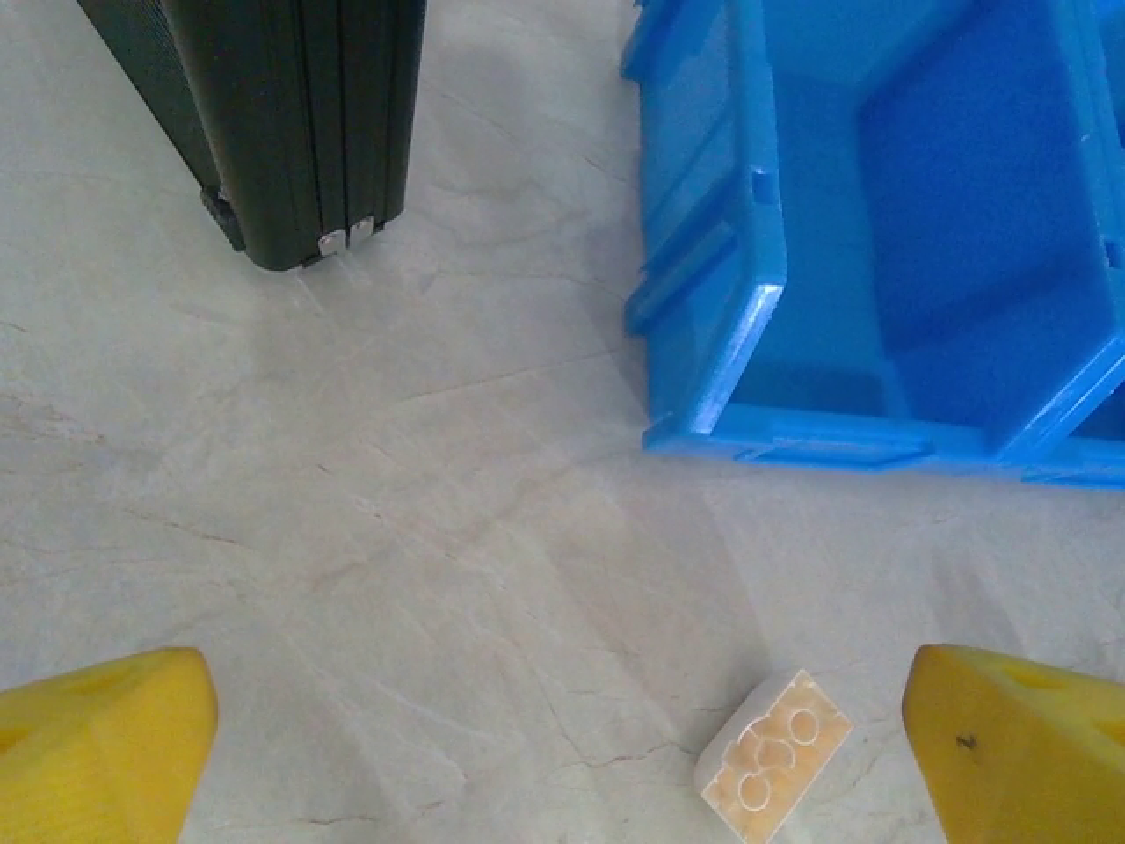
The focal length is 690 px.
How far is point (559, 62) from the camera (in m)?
0.34
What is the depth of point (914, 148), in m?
0.34
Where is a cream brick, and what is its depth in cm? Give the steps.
Location: (774, 778)
Edges: (728, 722), (809, 783)
Size in the image = sqrt((809 - 728)^2 + (783 - 722)^2) = 101 px
Physical size: about 3.7 cm
Depth = focal length * physical size / size in the image = 690 * 3.7 / 101 = 25.3 cm
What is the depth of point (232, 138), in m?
0.18
